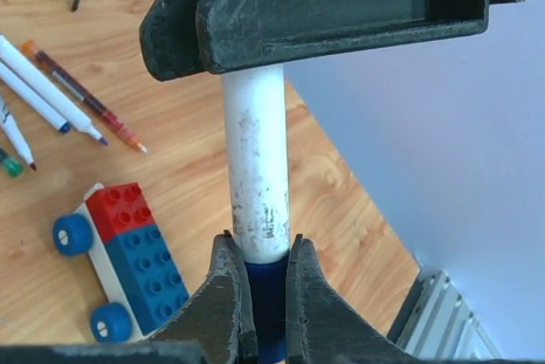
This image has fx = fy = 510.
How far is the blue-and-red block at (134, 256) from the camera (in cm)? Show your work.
Physical size ≈ 3.5 cm
Edge pixels: (112, 266), (165, 243)
Apparent size = √((165 - 112)² + (266 - 243)²) = 58 px
Distance from the camera = focal length × physical size / apparent size = 510 × 3.5 / 58 = 30.8 cm
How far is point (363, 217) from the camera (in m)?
0.611
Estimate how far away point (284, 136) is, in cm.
12.1
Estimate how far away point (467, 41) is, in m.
0.569
